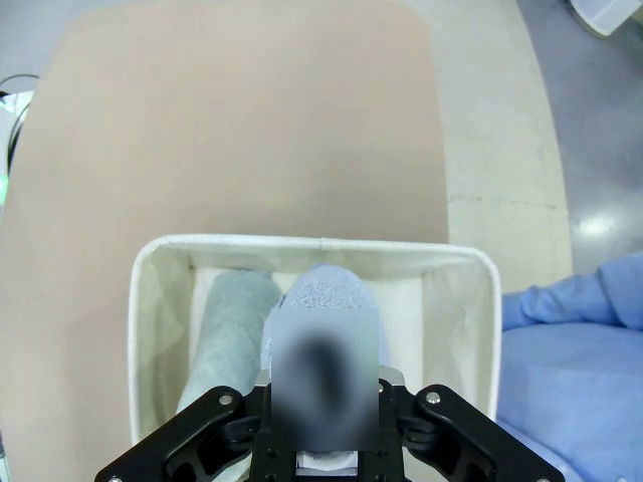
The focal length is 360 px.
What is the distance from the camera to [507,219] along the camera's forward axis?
1.402 m

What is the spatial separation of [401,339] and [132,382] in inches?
10.77

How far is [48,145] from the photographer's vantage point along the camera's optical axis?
1.256ft

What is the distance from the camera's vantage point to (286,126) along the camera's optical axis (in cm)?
41.7

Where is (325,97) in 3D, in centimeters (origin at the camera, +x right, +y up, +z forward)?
(0.3, 18.9, 42.7)

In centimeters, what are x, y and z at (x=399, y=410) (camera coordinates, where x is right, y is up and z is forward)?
(2.3, -4.7, 9.9)

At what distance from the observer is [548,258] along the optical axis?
140.5cm

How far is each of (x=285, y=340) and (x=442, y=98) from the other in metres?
1.609

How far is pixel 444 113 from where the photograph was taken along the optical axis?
1.433 meters

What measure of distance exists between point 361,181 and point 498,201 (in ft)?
3.997

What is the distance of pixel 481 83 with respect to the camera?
149.3 centimetres

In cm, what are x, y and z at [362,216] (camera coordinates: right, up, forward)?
(4.5, 3.7, 40.9)

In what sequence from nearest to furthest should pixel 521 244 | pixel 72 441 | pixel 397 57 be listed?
pixel 72 441 < pixel 397 57 < pixel 521 244

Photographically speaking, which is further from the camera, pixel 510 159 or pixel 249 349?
pixel 510 159

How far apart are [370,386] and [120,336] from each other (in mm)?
371

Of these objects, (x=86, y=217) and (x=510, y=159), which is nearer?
(x=86, y=217)

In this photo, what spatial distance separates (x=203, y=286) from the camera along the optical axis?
375 mm

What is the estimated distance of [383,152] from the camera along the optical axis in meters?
0.423

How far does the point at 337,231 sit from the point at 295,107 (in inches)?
6.35

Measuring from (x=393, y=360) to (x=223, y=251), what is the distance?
0.219 m

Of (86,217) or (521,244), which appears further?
(521,244)

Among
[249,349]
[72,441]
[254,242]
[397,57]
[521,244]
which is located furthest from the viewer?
[521,244]

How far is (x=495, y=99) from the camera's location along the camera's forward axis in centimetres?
148.9
